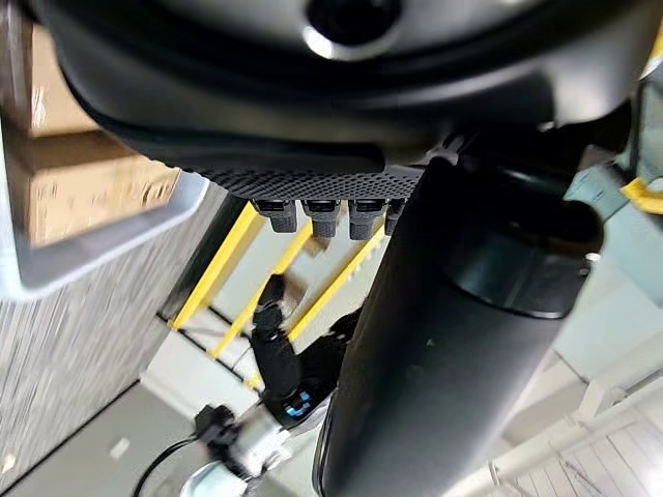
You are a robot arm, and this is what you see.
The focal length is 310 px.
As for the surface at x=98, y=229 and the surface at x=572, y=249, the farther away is the surface at x=98, y=229.
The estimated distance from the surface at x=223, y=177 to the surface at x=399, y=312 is 5.6 cm.
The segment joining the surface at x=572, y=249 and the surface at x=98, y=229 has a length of 69.9 cm.
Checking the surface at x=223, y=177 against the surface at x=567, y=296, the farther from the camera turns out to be the surface at x=223, y=177.
